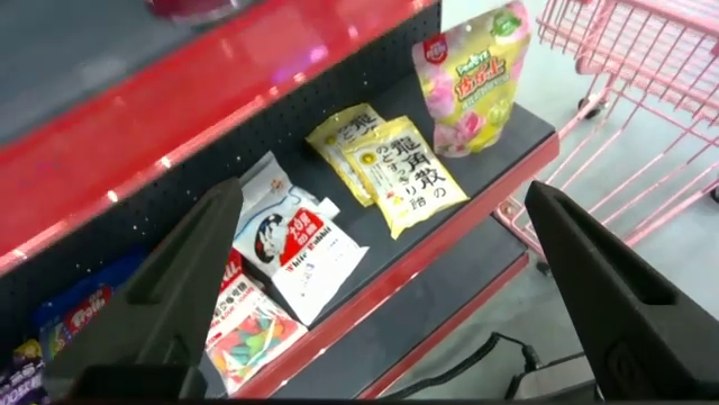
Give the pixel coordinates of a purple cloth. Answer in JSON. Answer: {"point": null}
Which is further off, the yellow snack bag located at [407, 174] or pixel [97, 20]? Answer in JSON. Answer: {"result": "yellow snack bag located at [407, 174]"}
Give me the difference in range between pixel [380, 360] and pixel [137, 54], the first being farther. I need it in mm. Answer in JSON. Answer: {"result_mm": 687}
